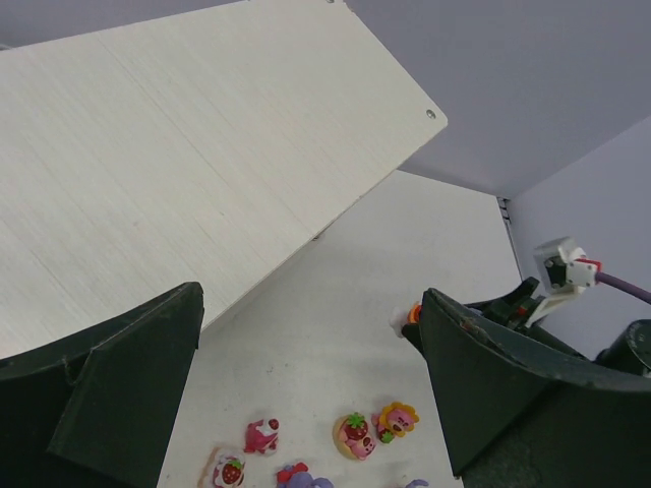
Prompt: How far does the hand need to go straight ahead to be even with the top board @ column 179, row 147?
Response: Estimated 12.9 centimeters.

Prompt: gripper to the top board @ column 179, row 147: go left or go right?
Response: Hmm, left.

